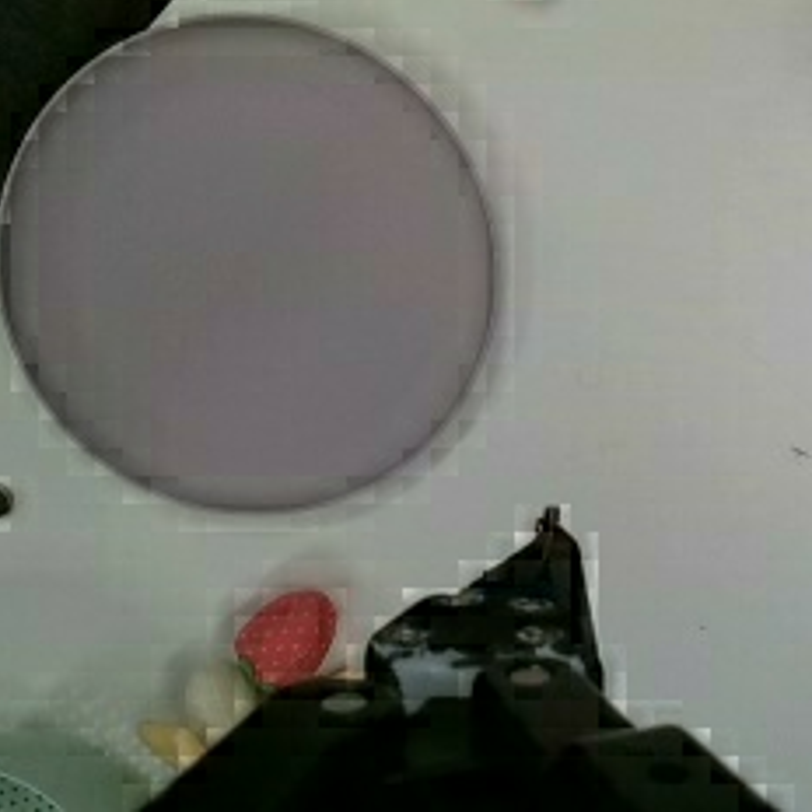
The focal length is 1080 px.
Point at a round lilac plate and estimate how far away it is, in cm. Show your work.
Location: (246, 264)
Edge pixels: (1, 264), (495, 264)
Span in the image = 495 - 1 = 494 px
Physical span ≈ 21.7 cm
Depth = focal length · physical span / span in the image = 1080 · 21.7 / 494 = 47.4 cm
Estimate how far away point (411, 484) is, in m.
0.494
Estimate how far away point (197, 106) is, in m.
0.475
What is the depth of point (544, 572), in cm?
14.2
